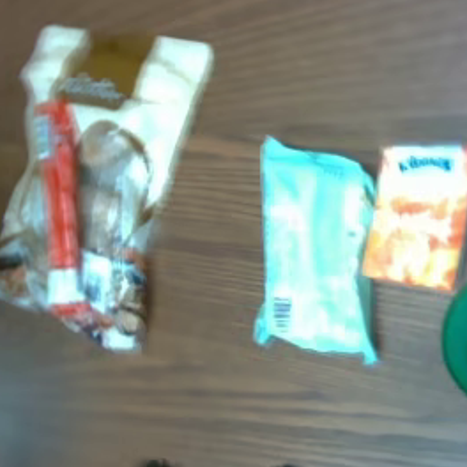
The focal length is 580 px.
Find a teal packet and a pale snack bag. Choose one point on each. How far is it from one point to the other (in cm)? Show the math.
Teal packet: pixel (315, 312), depth ≈ 34.4 cm
Pale snack bag: pixel (430, 174), depth ≈ 29.9 cm
Offset in the image plane ≈ 9.2 cm
Depth offset = 34.4 − 29.9 = 4.5 cm
Total distance = √(offset in the image plane² + depth offset²) = √(9.2² + 4.5²) = 10.2 cm
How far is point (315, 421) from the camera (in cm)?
37.6
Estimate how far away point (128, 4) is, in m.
0.42
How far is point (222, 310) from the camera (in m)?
0.40
